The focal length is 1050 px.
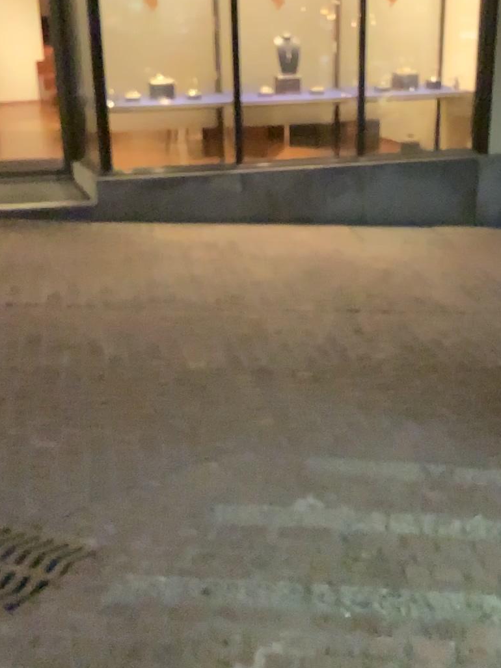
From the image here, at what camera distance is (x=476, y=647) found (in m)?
2.68

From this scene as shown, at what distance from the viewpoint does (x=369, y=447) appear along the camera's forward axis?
444cm

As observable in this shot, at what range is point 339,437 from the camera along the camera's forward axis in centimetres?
454

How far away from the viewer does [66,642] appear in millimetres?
2778

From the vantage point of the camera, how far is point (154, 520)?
3.62 metres

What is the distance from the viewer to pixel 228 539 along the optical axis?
346 cm

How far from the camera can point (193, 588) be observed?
310cm
